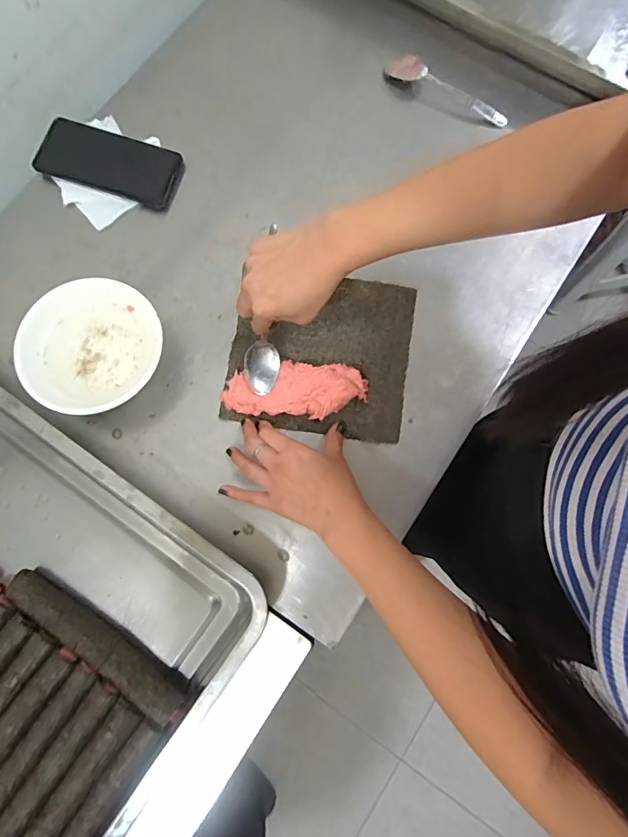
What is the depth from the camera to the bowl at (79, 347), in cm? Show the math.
Edges: (13, 347), (162, 347)
Physical size parallel to the image plane: about 16.2 cm
Size in the image = 162 - 13 = 149 px
Focal length: about 440 px
Distance = focal length * physical size / size in the image = 440 * 16.2 / 149 = 47.8 cm
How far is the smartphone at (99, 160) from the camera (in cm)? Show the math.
Edges: (42, 140), (179, 186)
Physical size parallel to the image plane: about 17.7 cm
Size in the image = sqrt((179 - 42)^2 + (186 - 140)^2) = 145 px
Distance = focal length * physical size / size in the image = 440 * 17.7 / 145 = 53.7 cm
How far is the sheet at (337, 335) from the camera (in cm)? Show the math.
Edges: (232, 341), (407, 367)
Physical size parallel to the image plane: about 19.7 cm
Size in the image = sqrt((407 - 232)^2 + (367 - 341)^2) = 177 px
Distance = focal length * physical size / size in the image = 440 * 19.7 / 177 = 49.0 cm
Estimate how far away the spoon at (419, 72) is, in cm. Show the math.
Edges: (384, 67), (508, 120)
Physical size parallel to the image plane: about 17.6 cm
Size in the image = sqrt((508 - 384)^2 + (120 - 67)^2) = 135 px
Distance = focal length * physical size / size in the image = 440 * 17.6 / 135 = 57.4 cm
